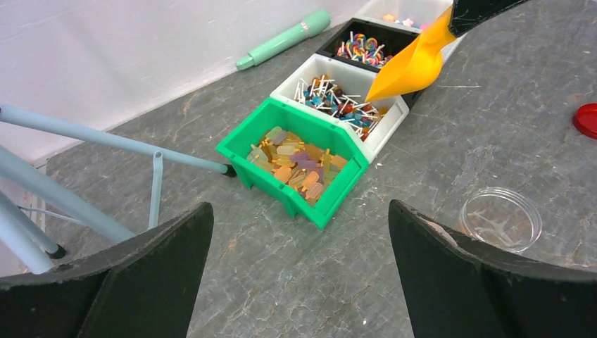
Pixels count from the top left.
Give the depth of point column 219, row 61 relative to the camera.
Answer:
65.3 cm
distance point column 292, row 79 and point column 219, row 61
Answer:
24.6 cm
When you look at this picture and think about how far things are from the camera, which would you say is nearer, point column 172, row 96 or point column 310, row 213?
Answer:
point column 310, row 213
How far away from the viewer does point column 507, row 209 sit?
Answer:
39.3 cm
